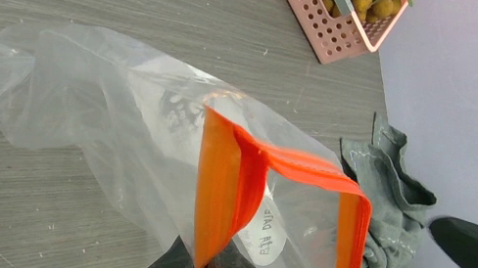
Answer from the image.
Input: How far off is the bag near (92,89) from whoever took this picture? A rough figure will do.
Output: 327 mm
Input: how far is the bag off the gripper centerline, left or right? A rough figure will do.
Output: 97 mm to the left
